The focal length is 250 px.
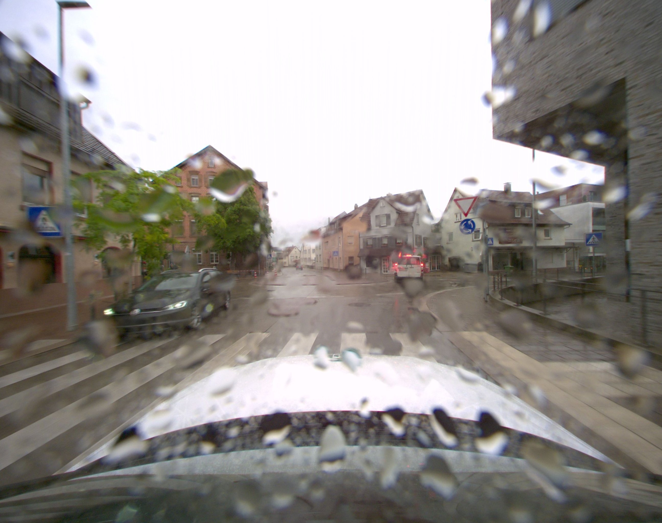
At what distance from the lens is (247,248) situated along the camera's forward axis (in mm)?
31610

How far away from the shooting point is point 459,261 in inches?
1165

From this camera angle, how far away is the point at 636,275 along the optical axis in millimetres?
5408

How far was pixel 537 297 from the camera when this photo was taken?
12.0 metres

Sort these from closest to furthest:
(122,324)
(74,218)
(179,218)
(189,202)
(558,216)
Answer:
(122,324), (74,218), (189,202), (179,218), (558,216)

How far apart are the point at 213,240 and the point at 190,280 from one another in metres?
21.8

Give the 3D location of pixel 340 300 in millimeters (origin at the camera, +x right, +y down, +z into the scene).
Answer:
(167, 1537, 9535)

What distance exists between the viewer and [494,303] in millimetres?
8179

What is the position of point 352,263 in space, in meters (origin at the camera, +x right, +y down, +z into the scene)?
(2.67, 0.50, 38.93)

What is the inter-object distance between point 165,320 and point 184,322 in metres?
0.34

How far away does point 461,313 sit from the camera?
6684 mm

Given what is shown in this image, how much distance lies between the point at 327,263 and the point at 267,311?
138 ft

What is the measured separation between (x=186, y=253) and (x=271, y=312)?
1088 inches

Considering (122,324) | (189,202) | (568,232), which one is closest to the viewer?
(122,324)

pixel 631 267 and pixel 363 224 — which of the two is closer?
pixel 631 267

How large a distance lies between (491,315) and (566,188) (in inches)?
1705

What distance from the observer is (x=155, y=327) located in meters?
5.21

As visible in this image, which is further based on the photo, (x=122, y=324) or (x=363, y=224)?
(x=363, y=224)

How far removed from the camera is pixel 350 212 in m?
49.9

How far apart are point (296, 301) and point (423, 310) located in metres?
4.43

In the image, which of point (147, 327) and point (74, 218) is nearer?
point (147, 327)

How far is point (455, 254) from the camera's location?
3136cm

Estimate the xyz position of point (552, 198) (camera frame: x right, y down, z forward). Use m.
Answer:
(33.17, -9.31, 37.84)
